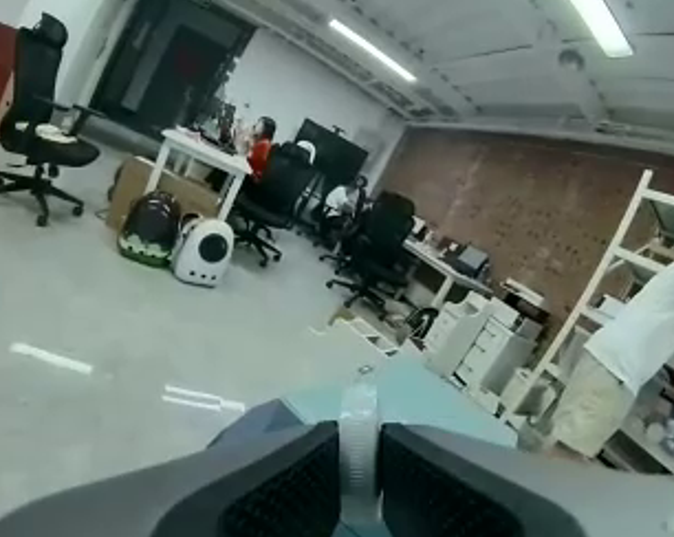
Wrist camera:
Query: Is the point at (549, 296) nearer than 6 m to the camera or not?
(A) No
(B) Yes
Result: B
Query: Estimate the true distance between the point at (602, 183) and the point at (503, 207).
(A) 3.07 m
(B) 0.61 m
(C) 1.05 m
(D) 1.80 m
Result: C
Query: how far away is the point at (602, 183) from the camera in this shot
(A) 11.31 m
(B) 1.10 m
(C) 2.39 m
(D) 5.20 m
Result: C
Query: whether the point at (346, 89) is farther from the viewer than the point at (487, 238)
(A) Yes
(B) No
Result: A
Query: farther from camera: the point at (604, 84) or the point at (503, 207)?
(A) the point at (604, 84)
(B) the point at (503, 207)
Result: B
Query: the depth at the point at (494, 128)?
(A) 3.67 m
(B) 2.45 m
Result: A
Query: Find the real distance, not the image one, between the point at (487, 238) and the point at (549, 296).
(A) 1.56 m
(B) 0.98 m
(C) 2.49 m
(D) 3.97 m
Result: B
Query: how far away is the point at (604, 84) from the point at (346, 89)
(A) 3.63 m
(B) 2.00 m
(C) 1.11 m
(D) 0.61 m
Result: A
